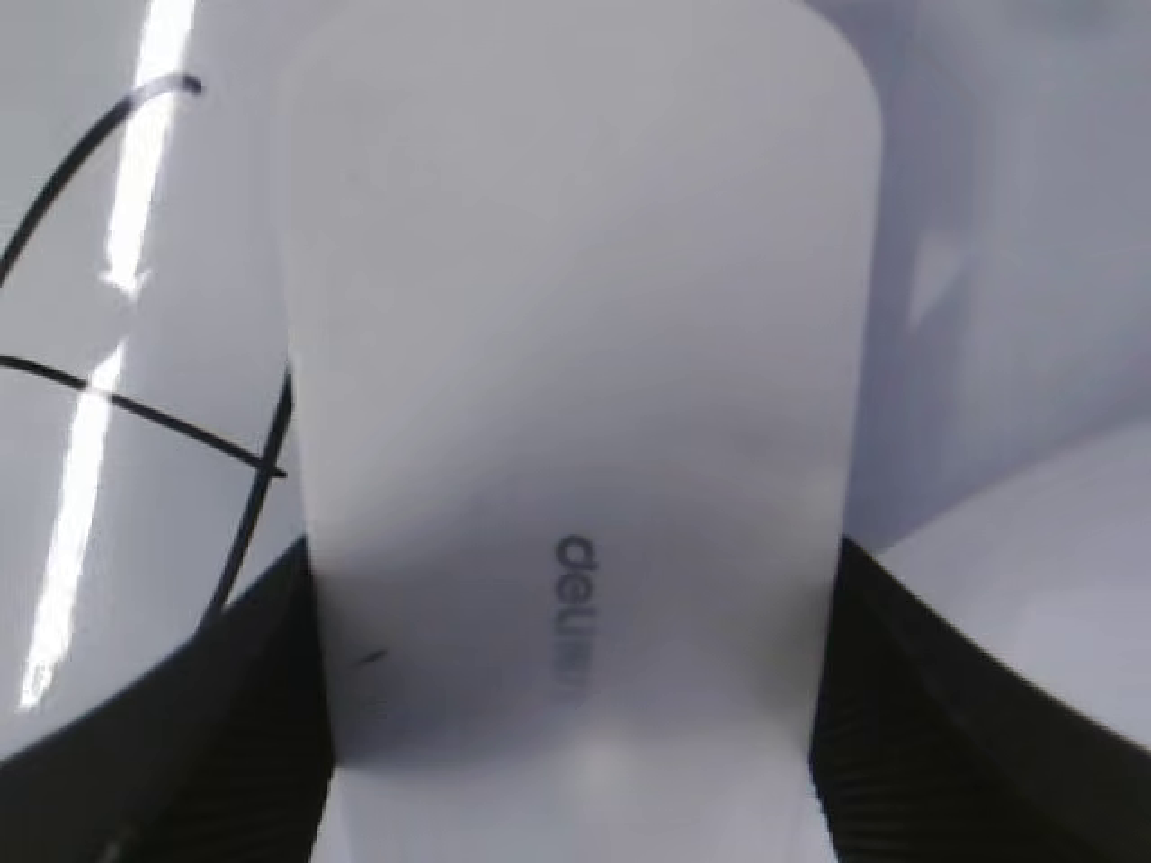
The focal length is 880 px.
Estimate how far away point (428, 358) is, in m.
0.092
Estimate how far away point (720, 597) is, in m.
0.102
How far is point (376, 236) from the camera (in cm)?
8.9
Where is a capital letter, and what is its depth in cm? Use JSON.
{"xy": [162, 423], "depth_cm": 14.9}
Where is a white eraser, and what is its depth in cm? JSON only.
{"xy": [567, 416], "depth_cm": 9.4}
